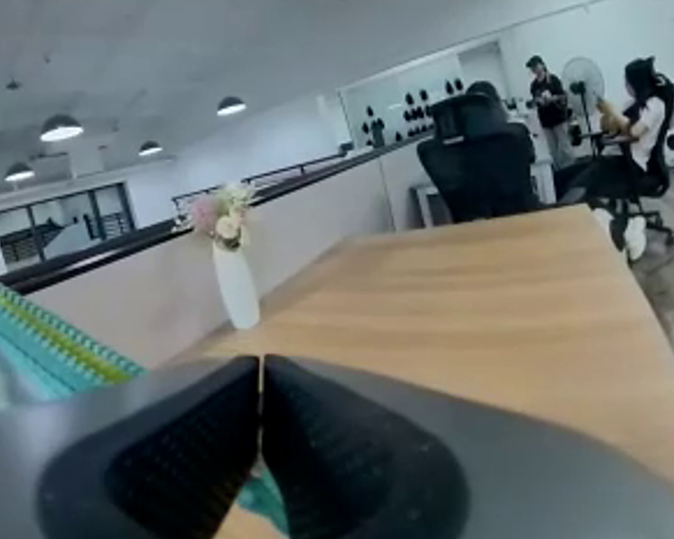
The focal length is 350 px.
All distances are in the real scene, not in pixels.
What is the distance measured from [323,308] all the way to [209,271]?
10.63 inches

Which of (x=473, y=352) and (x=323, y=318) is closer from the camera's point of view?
(x=473, y=352)

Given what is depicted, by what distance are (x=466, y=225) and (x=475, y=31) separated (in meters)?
4.705

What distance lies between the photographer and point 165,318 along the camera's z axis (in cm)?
67.2

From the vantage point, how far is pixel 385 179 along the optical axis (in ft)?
5.698

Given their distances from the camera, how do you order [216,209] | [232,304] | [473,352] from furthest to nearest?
[232,304]
[216,209]
[473,352]

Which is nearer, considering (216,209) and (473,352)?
(473,352)

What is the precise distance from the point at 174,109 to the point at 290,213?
16.729 feet

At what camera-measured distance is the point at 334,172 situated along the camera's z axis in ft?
4.241

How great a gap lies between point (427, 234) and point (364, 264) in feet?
0.813

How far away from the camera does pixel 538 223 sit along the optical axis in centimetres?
91.7

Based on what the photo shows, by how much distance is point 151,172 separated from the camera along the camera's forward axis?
4.952 meters

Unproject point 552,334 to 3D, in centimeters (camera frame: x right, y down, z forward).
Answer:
(31.3, 10.4, 50.2)

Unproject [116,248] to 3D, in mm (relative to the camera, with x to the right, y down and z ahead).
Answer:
(-428, -24, 603)

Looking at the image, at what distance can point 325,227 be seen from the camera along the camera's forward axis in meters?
1.210

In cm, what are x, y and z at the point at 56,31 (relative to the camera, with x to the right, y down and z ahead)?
(-336.1, -278.1, 268.8)

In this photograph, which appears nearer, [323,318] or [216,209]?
[216,209]

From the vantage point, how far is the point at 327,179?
48.88 inches

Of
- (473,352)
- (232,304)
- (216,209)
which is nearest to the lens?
(473,352)

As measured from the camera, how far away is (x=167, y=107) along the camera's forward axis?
4775 mm

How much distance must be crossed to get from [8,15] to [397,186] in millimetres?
4387

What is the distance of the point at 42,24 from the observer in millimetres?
2461
